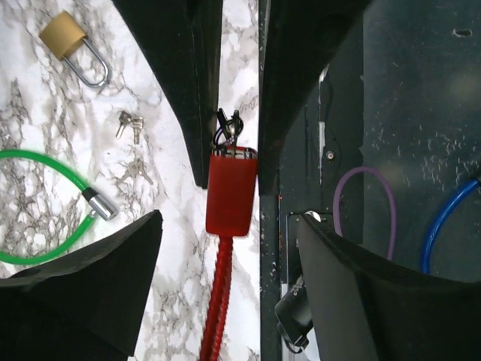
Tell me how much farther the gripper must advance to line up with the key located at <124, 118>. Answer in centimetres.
28 centimetres
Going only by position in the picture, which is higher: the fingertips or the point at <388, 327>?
The fingertips
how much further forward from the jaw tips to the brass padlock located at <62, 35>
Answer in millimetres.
356 millimetres
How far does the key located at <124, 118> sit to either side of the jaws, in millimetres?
Left 173 millimetres
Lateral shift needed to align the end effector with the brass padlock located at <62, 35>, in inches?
Left 10 inches
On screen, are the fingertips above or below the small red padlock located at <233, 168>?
Below
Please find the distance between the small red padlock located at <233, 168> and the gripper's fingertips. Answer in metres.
0.05 metres
